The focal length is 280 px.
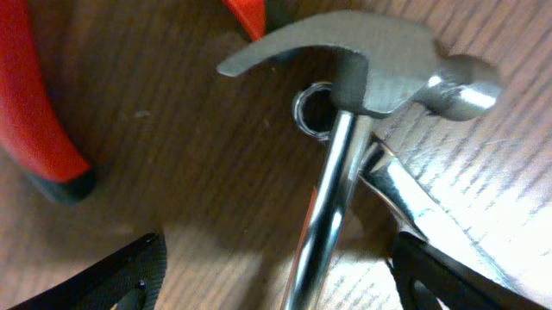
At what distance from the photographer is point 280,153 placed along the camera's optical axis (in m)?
0.088

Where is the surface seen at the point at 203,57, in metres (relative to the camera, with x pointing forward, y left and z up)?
(0.080, 0.020, 0.028)

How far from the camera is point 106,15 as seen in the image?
0.252 feet

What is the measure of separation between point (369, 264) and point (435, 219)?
0.028 meters

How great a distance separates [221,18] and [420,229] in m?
0.088

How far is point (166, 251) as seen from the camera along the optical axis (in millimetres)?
98

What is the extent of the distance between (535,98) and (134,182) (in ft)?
0.414

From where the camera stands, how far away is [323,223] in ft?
0.234

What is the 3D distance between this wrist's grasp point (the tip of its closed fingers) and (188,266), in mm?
31

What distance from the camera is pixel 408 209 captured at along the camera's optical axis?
0.085 meters

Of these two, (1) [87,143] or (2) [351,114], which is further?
(1) [87,143]

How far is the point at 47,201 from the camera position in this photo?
0.093 meters

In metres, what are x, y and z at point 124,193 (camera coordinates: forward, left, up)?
(0.092, 0.049, -0.013)

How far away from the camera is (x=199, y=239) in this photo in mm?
97

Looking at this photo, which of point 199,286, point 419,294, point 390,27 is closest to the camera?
point 390,27

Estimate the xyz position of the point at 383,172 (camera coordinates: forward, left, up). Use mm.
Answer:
(79, -31, -5)

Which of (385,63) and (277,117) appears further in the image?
(277,117)

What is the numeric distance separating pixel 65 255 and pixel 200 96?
0.252ft

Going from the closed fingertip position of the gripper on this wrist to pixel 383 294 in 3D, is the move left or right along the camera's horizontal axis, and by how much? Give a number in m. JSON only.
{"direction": "right", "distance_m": 0.041}

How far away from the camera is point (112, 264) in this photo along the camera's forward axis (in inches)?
2.72

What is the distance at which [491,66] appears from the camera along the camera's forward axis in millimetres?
67

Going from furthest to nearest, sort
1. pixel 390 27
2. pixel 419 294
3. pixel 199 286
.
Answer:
pixel 199 286 → pixel 419 294 → pixel 390 27

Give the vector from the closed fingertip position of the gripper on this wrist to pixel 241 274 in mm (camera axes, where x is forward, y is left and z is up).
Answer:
(6, 11, -9)

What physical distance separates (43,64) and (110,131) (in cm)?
2.6

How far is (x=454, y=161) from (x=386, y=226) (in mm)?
30

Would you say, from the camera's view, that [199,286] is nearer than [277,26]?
No
